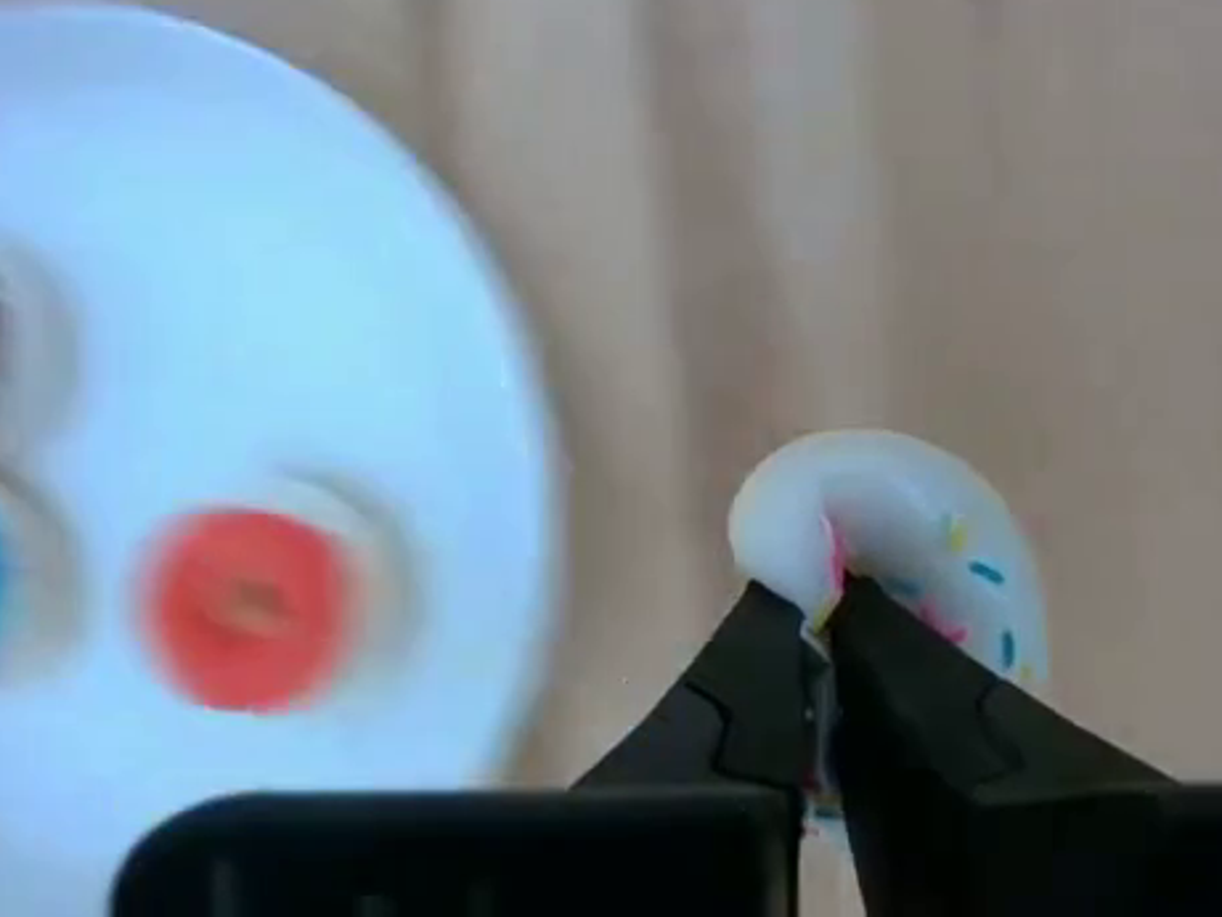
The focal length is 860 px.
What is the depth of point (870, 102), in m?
0.178
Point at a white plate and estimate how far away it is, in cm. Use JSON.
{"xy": [263, 263], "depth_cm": 17.8}
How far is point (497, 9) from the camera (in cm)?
18.1
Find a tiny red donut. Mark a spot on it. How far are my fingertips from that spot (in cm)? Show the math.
Where the fingertips would meet: pixel (799, 597), depth ≈ 11.0 cm
Tiny red donut: pixel (250, 576), depth ≈ 17.0 cm
Ahead = object depth - fingertip depth = 17.0 - 11.0 = 6.0 cm
Right of the fingertips ≈ -10.4 cm
Down from the fingertips ≈ 0.7 cm
Distance = sqrt(ahead^2 + right^2 + down^2) = sqrt(6.0^2 + (-10.4)^2 + 0.7^2) = 12.0 cm
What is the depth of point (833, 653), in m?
0.091
